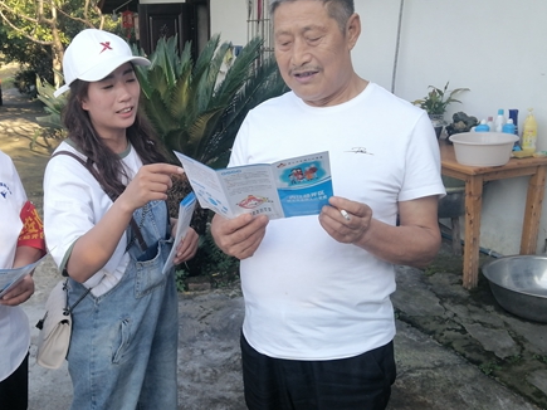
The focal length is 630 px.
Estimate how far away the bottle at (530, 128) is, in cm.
388.4
